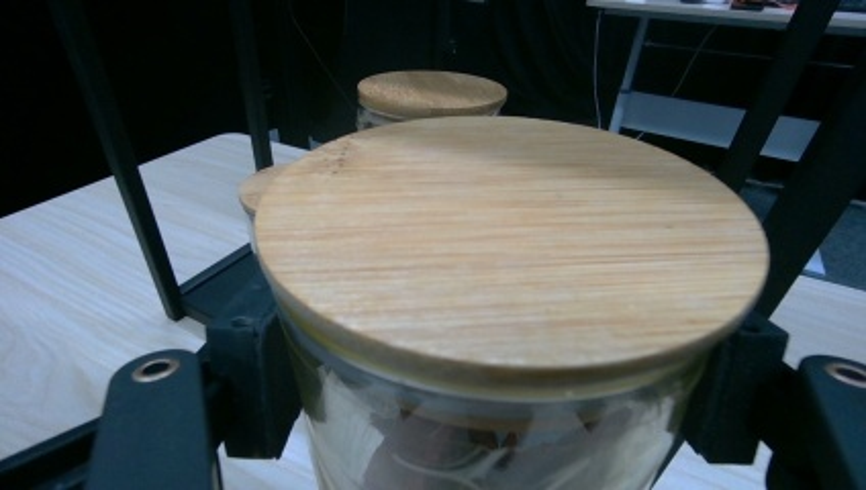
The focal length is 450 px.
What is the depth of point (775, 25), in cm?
115.7
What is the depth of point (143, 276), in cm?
34.7
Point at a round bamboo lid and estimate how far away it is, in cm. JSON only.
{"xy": [507, 256], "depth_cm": 6.0}
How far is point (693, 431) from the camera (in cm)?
7.5
